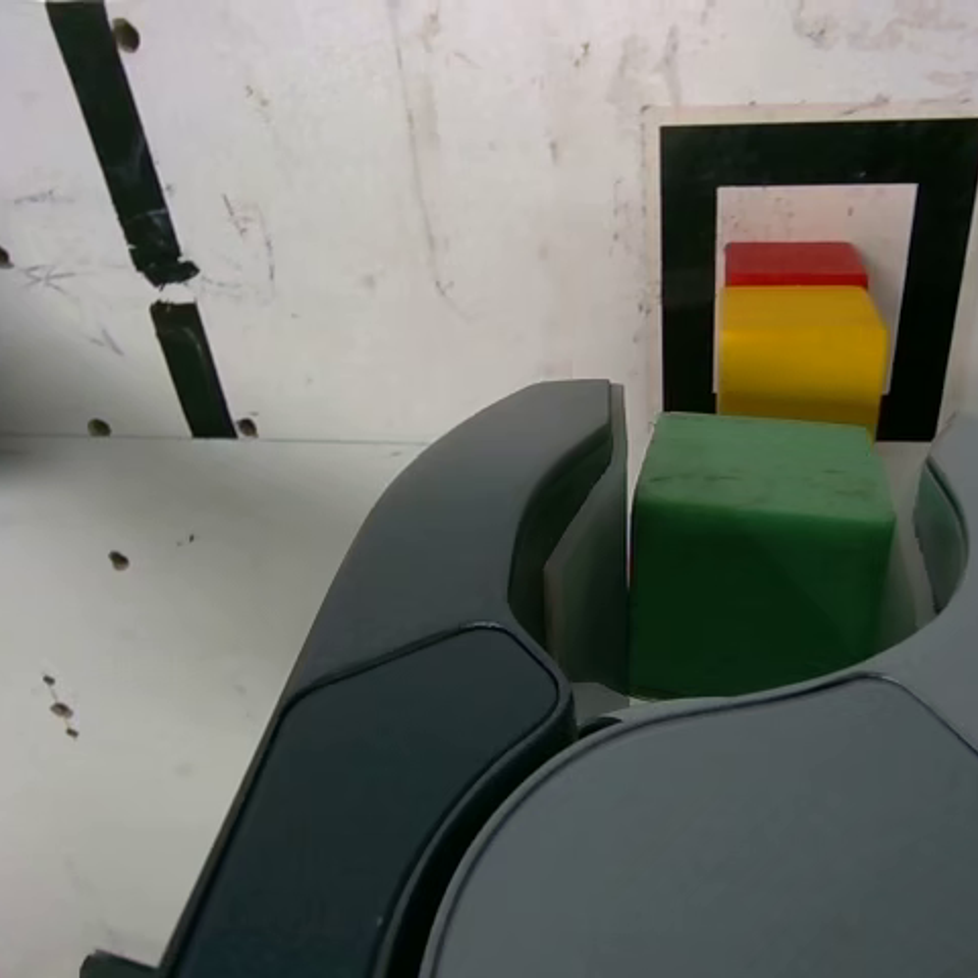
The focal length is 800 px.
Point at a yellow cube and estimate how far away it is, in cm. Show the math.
Pixel: (801, 347)
Opposite edges: (721, 353), (885, 362)
Span in pixels = √((885 − 721)² + (362 − 353)²) = 164 px
Actual span ≈ 3.9 cm
Distance from the camera = focal length × actual span ÷ span in pixels = 800 × 3.9 ÷ 164 = 19.0 cm
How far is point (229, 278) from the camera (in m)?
0.28
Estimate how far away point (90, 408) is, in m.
0.32
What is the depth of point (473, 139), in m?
0.25
